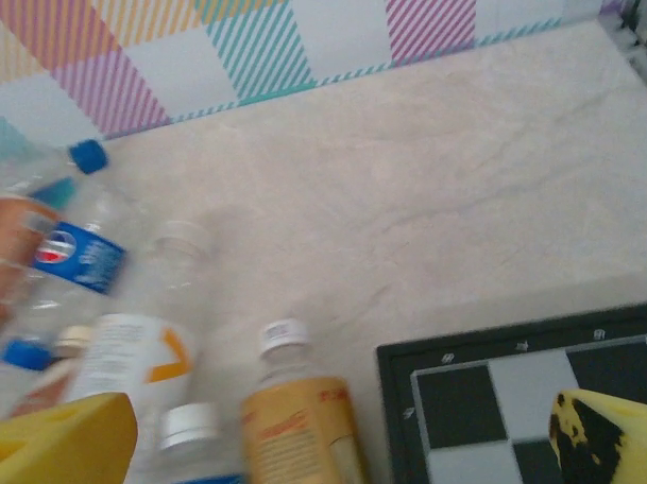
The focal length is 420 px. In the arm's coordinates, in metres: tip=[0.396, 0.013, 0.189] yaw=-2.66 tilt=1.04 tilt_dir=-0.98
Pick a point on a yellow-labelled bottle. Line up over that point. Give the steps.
Yellow-labelled bottle: pixel (303, 424)
Where the gripper would land: (394, 473)
Error right in the picture ≈ -0.041 m
Error up in the picture ≈ 0.021 m
Picture right, in the arm's axes = (cos(yaw), sin(yaw)) = (cos(-2.66), sin(-2.66)) = (-0.886, -0.463)
Picture up, in the arm's axes = (-sin(yaw), cos(yaw)) = (0.463, -0.886)
Move = error right × picture right + error up × picture up = -0.041 × (-0.886, -0.463) + 0.021 × (0.463, -0.886) = (0.046, 0.000) m
Goal = tip + move = (0.396, 0.013) + (0.046, 0.000) = (0.442, 0.013) m
Length of the move = √(0.046² + 0.000²) = 0.046 m
Lined up before moving (within 0.02 m)? 0.046 ≥ 0.02, so no
